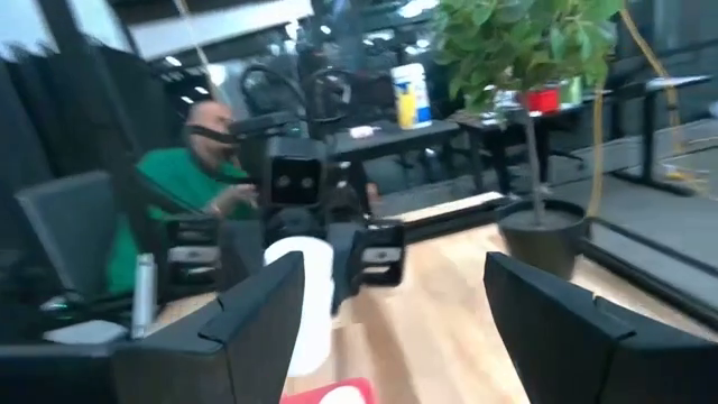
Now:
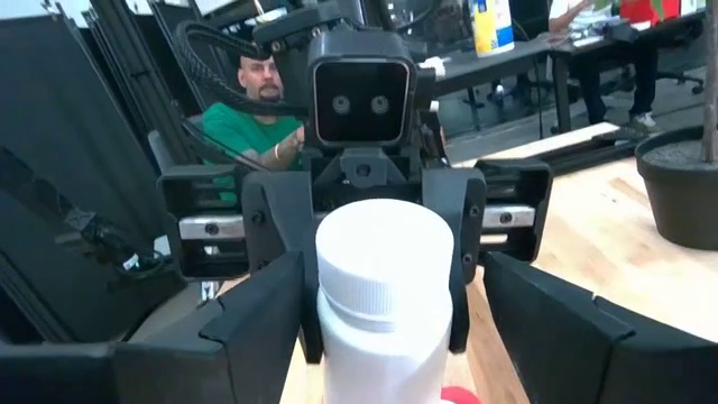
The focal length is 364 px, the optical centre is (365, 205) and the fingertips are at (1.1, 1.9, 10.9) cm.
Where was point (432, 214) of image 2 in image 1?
[329, 250]
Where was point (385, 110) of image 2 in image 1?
[310, 186]
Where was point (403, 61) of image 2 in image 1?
[320, 160]
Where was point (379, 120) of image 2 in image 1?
[306, 192]
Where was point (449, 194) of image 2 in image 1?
[343, 239]
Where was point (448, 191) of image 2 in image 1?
[343, 237]
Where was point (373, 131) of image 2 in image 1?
[302, 198]
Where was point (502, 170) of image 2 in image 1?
[382, 225]
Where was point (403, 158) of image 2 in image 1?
[320, 215]
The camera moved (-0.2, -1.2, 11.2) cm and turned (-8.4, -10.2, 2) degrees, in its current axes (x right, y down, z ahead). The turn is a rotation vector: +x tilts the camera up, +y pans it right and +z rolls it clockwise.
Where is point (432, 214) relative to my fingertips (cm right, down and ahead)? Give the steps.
In image 1: (329, 250)
Lens distortion: small
With the camera's turn undone = (329, 250) rotated by (8.4, 10.2, -2) degrees = (395, 196)
Disparity in x = 395 − 432 = -37 px
Pixels from centre = 395 − 365 = 30 px
Depth = (focal length × move right − pixels from centre × move ahead) ÷ disparity = (364 × (-0.2) − 30 × 11.2) ÷ (-37) = (-72.8 − 336) ÷ (-37) = -408.8 ÷ (-37) = 11.0 cm
Right of the camera = (x − centre x) × depth ÷ focal length = (432 − 365) × 11.0 ÷ 364 = 2.0 cm
Down from the camera = (y − centre y) × depth ÷ focal length = (214 − 205) × 11.0 ÷ 364 = 0.3 cm
From the fingertips = (right, down, depth) − fingertips = (2.0, 0.3, 11.0) − (1.1, 1.9, 10.9) = (0.9, -1.6, 0.1) cm
Between the fingers? maybe
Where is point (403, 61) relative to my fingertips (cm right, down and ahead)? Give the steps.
In image 1: (320, 160)
Lens distortion: small
With the camera's turn undone = (320, 160) rotated by (8.4, 10.2, -2) degrees = (382, 105)
Disparity in y = 105 − 61 = 44 px
Pixels from centre = 105 − 205 = -100 px
Depth = (focal length × move down − pixels from centre × move ahead) ÷ disparity = (364 × (-1.2) − (-100) × 11.2) ÷ 44 = (-436.8 − (-1120)) ÷ 44 = 683.2 ÷ 44 = 15.5 cm
Right of the camera = (x − centre x) × depth ÷ focal length = (403 − 365) × 15.5 ÷ 364 = 1.6 cm
Down from the camera = (y − centre y) × depth ÷ focal length = (61 − 205) × 15.5 ÷ 364 = -6.1 cm
From the fingertips = (right, down, depth) − fingertips = (1.6, -6.1, 15.5) − (1.1, 1.9, 10.9) = (0.5, -8.0, 4.6) cm
Between the fingers? no
